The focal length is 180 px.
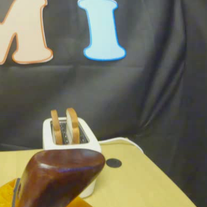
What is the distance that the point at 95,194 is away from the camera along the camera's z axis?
0.424m

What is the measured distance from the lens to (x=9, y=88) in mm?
593

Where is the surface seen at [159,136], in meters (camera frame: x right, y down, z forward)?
(0.301, 0.176, 0.851)

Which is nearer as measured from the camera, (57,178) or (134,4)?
(57,178)

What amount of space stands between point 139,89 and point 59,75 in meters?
0.354

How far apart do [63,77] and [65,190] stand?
2.083 ft

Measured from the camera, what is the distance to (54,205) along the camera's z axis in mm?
64

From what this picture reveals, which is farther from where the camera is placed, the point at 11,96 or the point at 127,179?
the point at 11,96

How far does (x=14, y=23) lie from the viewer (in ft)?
1.722

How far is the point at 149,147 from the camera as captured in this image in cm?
85.2

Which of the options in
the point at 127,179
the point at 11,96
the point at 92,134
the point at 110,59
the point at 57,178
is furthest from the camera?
the point at 110,59

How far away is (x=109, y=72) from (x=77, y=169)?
666mm

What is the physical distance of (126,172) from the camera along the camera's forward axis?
54.0cm

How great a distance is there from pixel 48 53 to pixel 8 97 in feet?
0.839

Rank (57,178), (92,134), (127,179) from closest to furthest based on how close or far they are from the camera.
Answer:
1. (57,178)
2. (92,134)
3. (127,179)

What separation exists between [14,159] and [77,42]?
0.558 m

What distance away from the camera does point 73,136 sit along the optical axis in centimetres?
41.8

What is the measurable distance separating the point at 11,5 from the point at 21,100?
17.67 inches

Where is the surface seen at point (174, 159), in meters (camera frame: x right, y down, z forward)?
(0.423, 0.323, 0.857)

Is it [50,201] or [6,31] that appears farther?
[6,31]

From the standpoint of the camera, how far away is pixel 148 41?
2.362ft

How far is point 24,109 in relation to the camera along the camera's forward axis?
644 mm

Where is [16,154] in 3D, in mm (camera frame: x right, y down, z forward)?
(-305, 214, 545)
